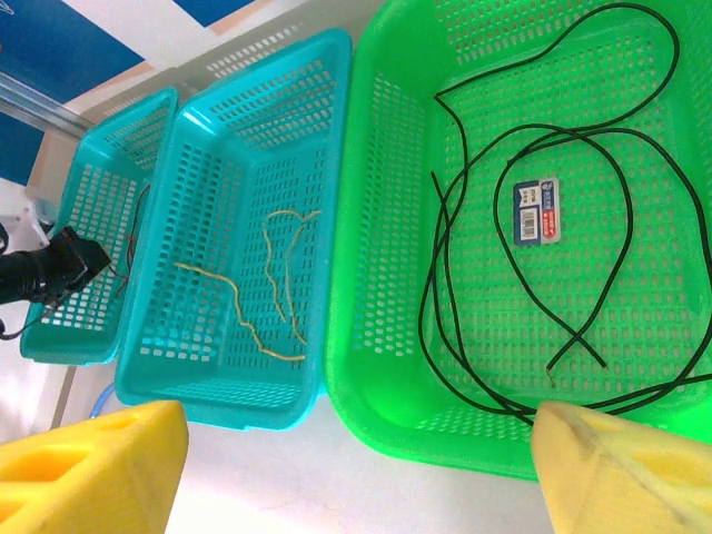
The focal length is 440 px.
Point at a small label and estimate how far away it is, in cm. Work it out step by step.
Position in the image: (537, 214)
Endpoints: (537, 181), (537, 244)
Size in pixels = 244 - 181 = 63 px
True size: about 5.2 cm
Distance from the camera = focal length * true size / size in pixels = 440 * 5.2 / 63 = 36.3 cm
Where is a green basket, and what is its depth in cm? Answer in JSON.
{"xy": [421, 45], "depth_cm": 39.7}
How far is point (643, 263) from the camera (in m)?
0.295
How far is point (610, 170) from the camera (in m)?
0.324
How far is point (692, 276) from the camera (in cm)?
27.5
